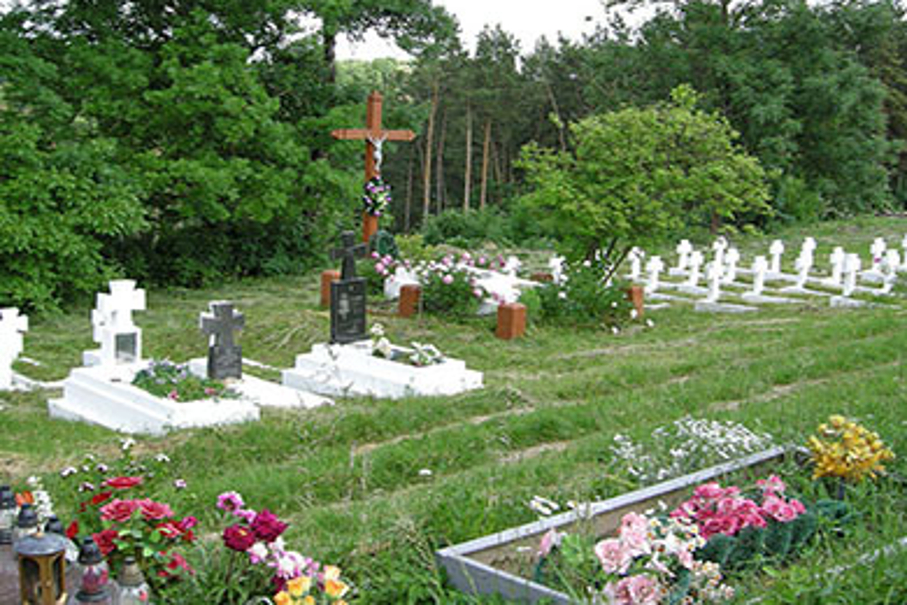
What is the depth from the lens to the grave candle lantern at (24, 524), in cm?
331.4
